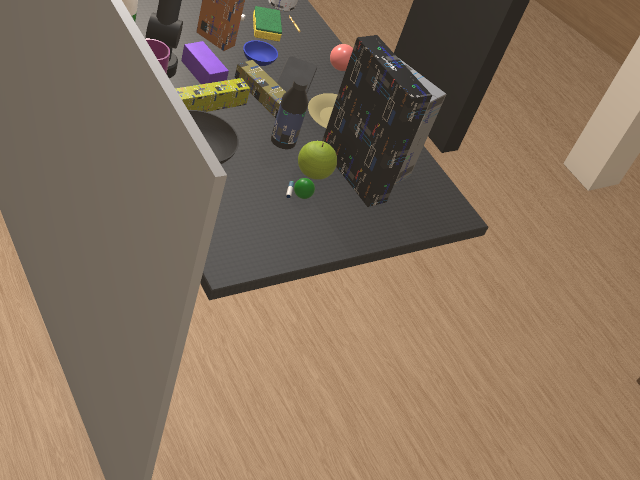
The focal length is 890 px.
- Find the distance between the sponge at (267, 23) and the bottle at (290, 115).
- 1.4 feet
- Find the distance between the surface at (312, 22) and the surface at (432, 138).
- 4.8 feet
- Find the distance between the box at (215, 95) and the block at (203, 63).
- 0.4 feet
